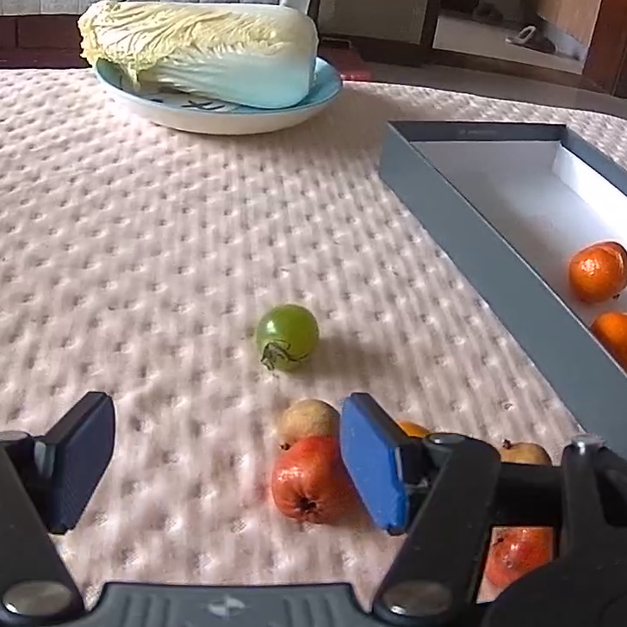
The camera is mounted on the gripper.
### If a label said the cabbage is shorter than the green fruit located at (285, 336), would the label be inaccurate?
yes

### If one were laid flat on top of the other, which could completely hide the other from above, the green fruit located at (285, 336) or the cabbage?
the cabbage

